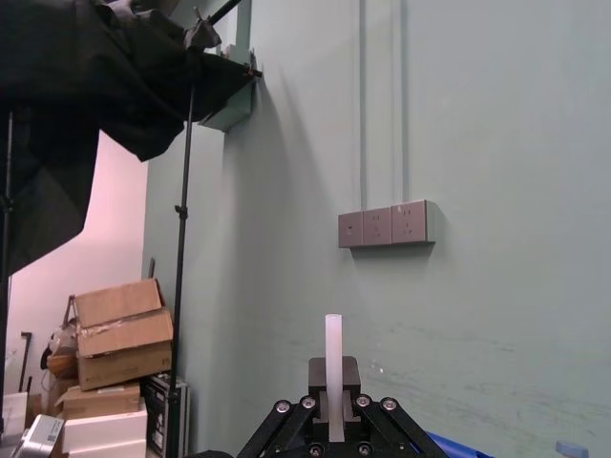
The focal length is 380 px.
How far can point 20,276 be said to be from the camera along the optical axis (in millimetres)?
2149

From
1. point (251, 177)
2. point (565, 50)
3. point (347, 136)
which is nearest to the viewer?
point (565, 50)

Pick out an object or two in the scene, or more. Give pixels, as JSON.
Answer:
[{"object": "rod", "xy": [333, 363]}]

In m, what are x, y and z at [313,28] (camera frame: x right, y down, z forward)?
(0.014, -0.662, 1.194)

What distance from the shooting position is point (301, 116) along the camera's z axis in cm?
120.7

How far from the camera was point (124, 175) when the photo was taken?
249.4 cm

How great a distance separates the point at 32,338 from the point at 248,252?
1.673 metres

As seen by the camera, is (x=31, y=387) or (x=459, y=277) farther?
(x=31, y=387)

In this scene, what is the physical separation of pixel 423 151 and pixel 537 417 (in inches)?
21.47

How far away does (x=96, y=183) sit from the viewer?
239.3cm

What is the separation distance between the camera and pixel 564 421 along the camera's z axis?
1.907ft

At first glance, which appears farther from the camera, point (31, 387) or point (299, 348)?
point (31, 387)

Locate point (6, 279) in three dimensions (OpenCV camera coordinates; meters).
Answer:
(-0.841, 0.122, 1.034)

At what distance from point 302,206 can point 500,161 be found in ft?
1.987

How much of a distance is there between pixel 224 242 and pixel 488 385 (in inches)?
44.91

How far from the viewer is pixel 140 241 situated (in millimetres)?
2526

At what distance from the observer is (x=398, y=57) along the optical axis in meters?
0.904

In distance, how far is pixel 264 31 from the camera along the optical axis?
56.97 inches
